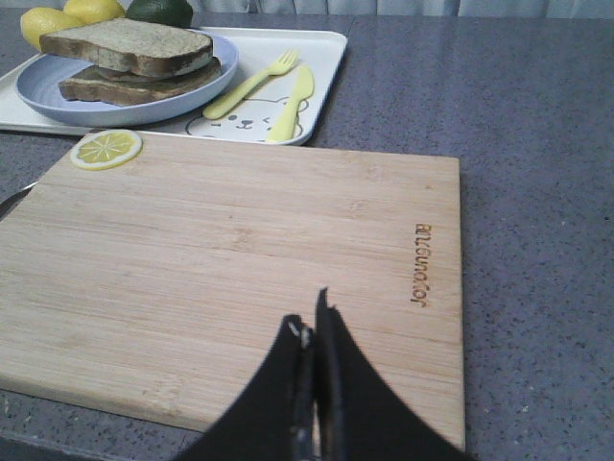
Camera-to-yellow fork seen at (248,85) range? In cm, please.

50.3

Can you tell how far the wooden cutting board seen at (239,240) is from the camera? In cm, please.

31.8

Could you estimate how much farther the bread seen at (129,43) is from the camera than the spot at (52,267)? In cm, please.

14.6

For the log: distance between the bread seen at (129,43) and the spot at (407,430)? In cm, please.

47.1

Tell me how far into the scene the spot at (412,446) sits, measured from the camera. In cm, please.

6.3

Any idea how far the yellow fork seen at (248,85) is from the wooden cutting board seen at (239,240)? In cm, please.

24.3

Check which of the spot at (479,259) and the spot at (32,375) is farther from the camera.

spot at (479,259)

